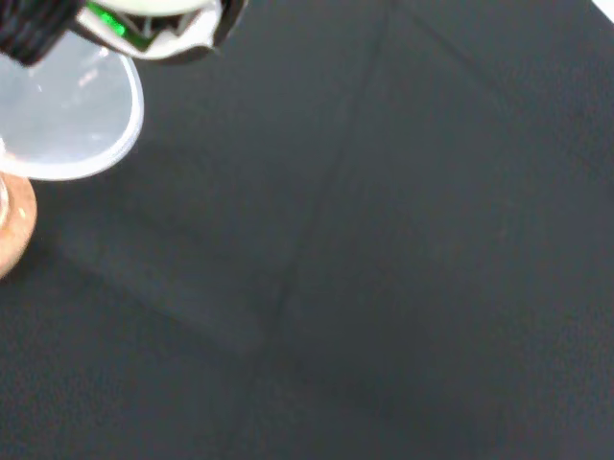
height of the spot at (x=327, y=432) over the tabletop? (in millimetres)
0
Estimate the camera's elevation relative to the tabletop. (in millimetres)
341
